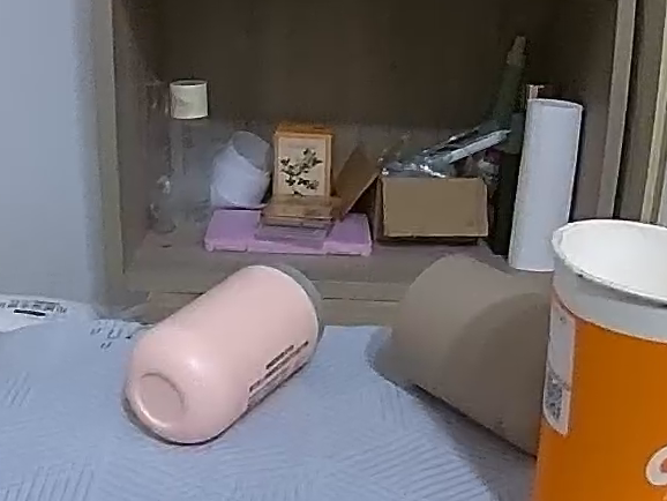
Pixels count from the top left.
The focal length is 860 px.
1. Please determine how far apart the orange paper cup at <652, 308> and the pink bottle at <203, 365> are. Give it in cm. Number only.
20.7
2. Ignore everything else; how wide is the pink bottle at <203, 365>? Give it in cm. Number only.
5.9
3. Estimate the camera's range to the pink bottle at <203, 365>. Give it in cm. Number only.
40.2
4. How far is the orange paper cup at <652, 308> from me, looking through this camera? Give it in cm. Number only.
26.5
